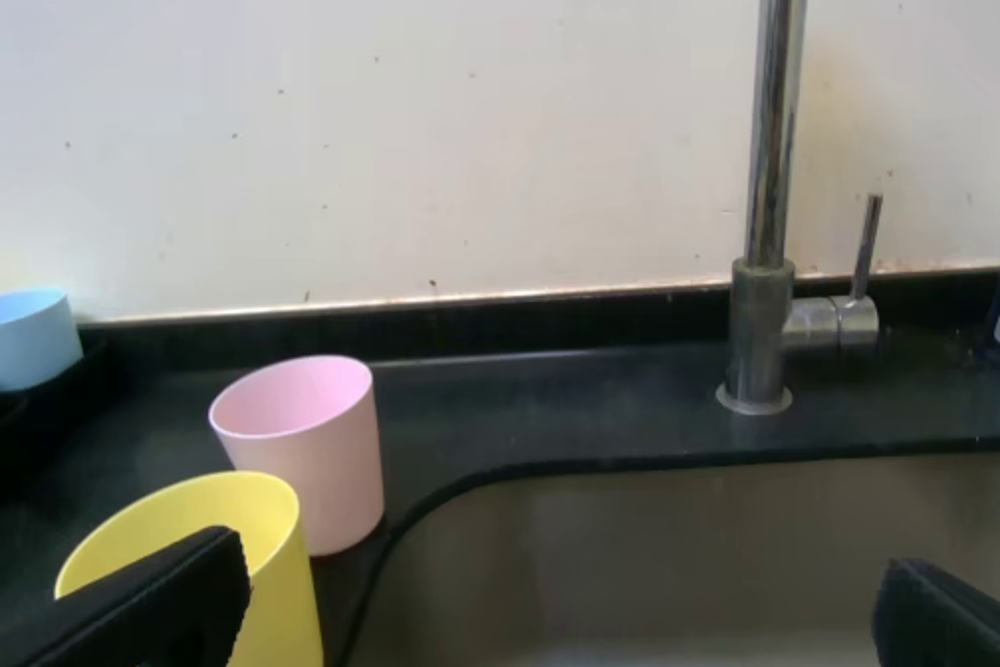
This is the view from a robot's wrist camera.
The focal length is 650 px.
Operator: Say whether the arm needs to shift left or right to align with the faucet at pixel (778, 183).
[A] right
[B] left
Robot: A
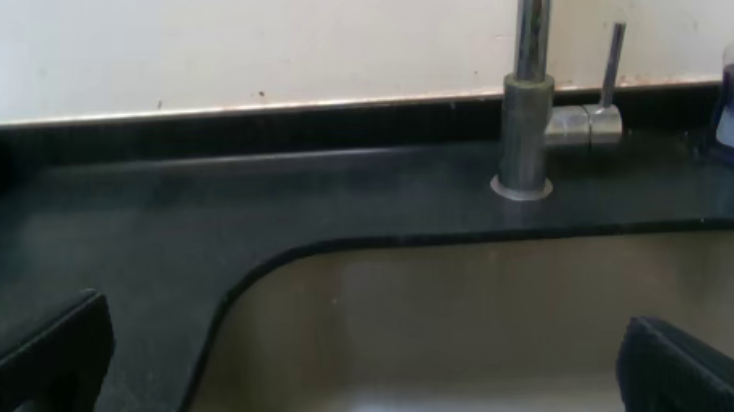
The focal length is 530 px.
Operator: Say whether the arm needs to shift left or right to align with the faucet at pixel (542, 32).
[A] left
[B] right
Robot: B
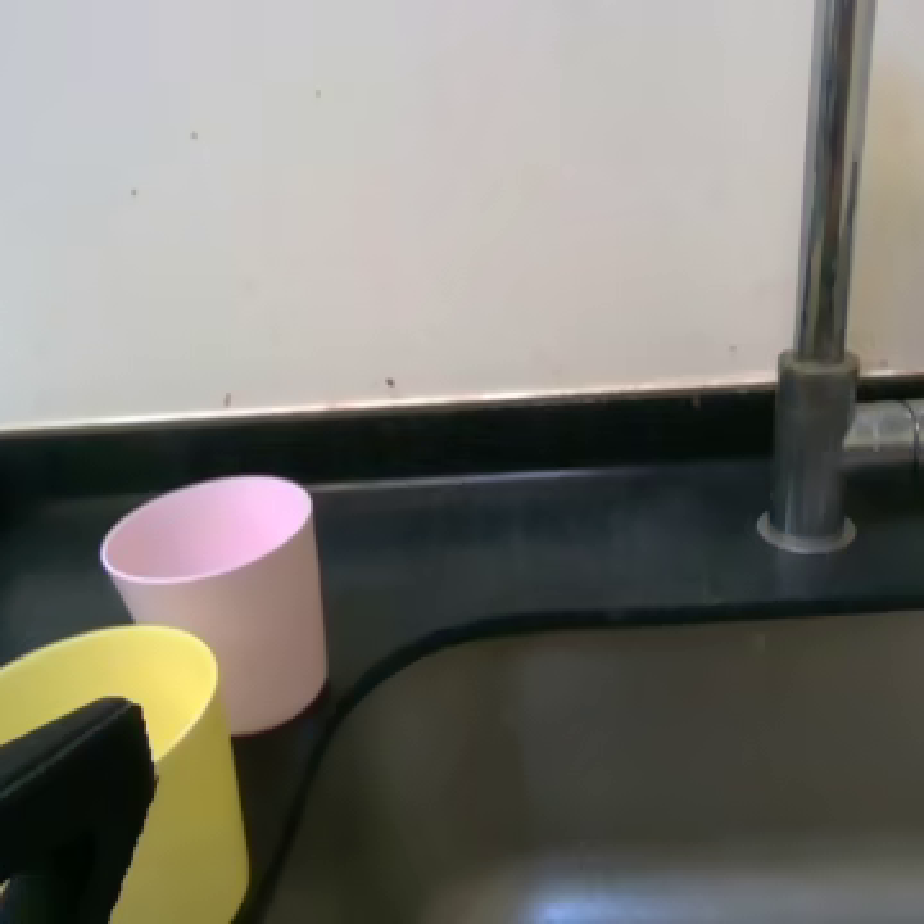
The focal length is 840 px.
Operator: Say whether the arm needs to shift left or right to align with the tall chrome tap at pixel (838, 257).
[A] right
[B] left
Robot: A
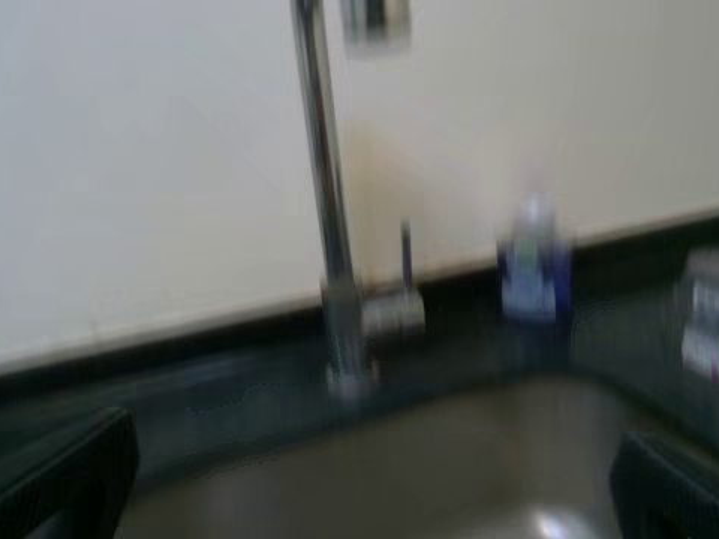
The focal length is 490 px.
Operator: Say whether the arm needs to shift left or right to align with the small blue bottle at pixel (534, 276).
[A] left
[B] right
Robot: B
